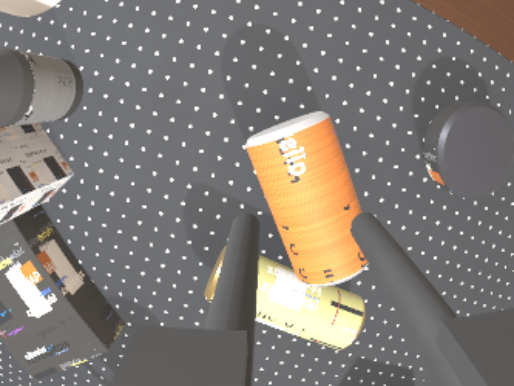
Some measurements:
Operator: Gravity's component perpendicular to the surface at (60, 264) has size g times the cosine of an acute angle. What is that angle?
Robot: About 90°
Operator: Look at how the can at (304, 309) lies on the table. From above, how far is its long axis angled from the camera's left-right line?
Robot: About 25°
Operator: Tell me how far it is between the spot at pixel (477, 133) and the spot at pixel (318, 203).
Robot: About 0.15 metres
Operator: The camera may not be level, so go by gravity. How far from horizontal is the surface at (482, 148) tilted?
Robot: About 0°
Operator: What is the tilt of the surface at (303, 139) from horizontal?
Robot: About 11°
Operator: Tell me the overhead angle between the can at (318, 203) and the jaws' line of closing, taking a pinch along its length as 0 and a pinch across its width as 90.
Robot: About 69°
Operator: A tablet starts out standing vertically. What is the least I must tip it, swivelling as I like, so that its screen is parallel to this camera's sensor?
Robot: About 76°
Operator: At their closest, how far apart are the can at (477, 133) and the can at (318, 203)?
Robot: About 0.08 metres
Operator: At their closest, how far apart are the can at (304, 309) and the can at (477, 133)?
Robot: About 0.12 metres
